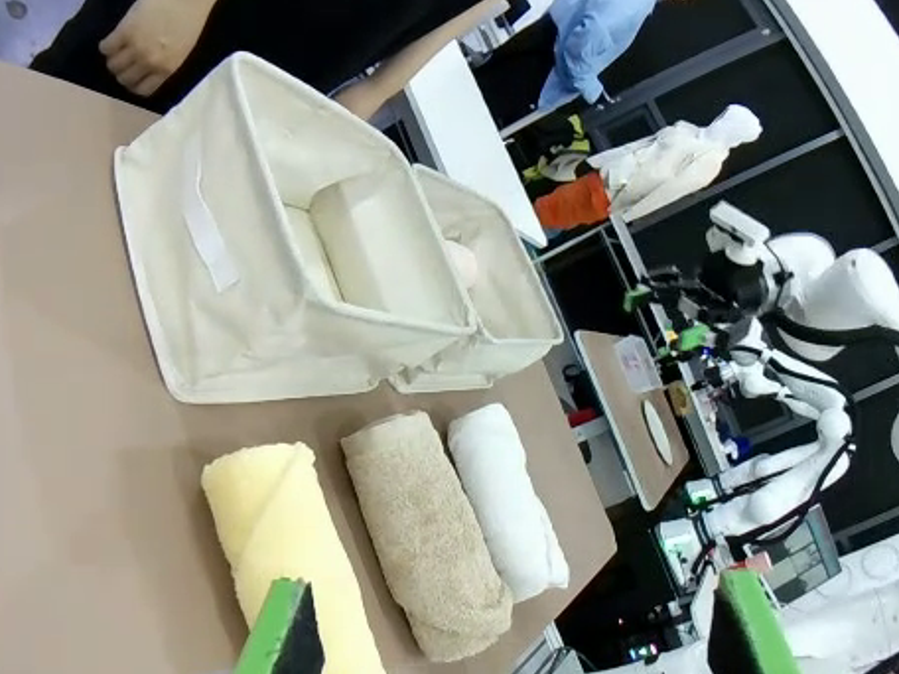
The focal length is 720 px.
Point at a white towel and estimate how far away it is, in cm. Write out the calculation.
Position in the image: (484, 442)
Edges: (471, 412), (542, 589)
Size in pixels = sqrt((542 - 471)^2 + (589 - 412)^2) = 191 px
Actual size ≈ 20.9 cm
Distance from the camera = focal length * actual size / size in pixels = 720 * 20.9 / 191 = 78.8 cm
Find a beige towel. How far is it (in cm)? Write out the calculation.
Position in the image: (444, 580)
Edges: (373, 424), (477, 652)
Size in pixels = sqrt((477 - 373)^2 + (652 - 424)^2) = 251 px
Actual size ≈ 20.5 cm
Distance from the camera = focal length * actual size / size in pixels = 720 * 20.5 / 251 = 58.8 cm
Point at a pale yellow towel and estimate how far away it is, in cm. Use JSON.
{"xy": [275, 525], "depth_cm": 41.7}
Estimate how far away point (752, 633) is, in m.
0.12
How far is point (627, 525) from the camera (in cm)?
213.1
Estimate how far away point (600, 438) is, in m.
2.32
